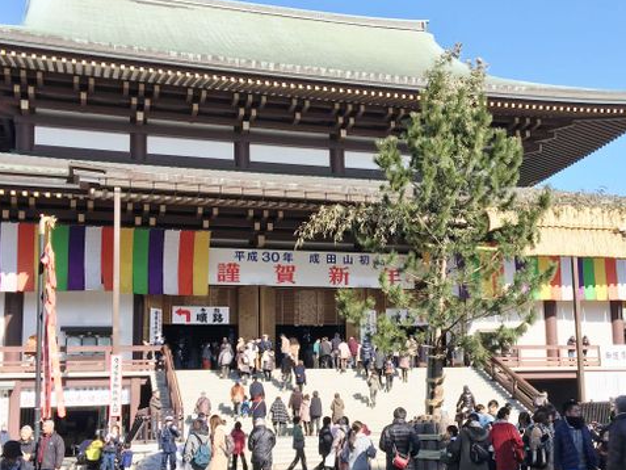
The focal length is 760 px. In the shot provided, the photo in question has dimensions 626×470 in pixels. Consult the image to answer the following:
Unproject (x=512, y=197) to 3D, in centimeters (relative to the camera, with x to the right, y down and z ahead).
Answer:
(369, -70, 1383)

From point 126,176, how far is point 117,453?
7.18 metres

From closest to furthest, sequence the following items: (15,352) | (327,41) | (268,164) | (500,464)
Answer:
(500,464) → (15,352) → (268,164) → (327,41)

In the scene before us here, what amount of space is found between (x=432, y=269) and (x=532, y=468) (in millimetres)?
4602

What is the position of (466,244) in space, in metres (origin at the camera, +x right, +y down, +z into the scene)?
(2.79, 0.17, 13.63)

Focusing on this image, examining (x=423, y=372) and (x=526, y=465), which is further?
(x=423, y=372)

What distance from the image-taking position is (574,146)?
28.3 metres

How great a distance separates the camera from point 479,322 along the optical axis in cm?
2508

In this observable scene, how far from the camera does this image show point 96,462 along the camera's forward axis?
55.0 ft

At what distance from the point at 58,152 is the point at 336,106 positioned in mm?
8322

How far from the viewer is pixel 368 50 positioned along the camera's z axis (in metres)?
29.2

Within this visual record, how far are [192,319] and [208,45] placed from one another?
30.4ft

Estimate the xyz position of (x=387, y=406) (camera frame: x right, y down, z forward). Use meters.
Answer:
(2.07, 4.74, 20.69)

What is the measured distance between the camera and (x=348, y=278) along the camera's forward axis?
2423cm

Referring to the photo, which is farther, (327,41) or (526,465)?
(327,41)

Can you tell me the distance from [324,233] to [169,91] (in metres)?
6.57

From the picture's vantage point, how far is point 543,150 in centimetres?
2807

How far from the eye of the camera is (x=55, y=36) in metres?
21.8

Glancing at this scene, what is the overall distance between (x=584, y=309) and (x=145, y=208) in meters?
15.1

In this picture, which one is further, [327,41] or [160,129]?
[327,41]

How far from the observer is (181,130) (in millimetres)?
24054

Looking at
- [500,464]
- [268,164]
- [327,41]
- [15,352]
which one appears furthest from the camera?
[327,41]

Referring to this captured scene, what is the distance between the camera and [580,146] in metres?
28.3
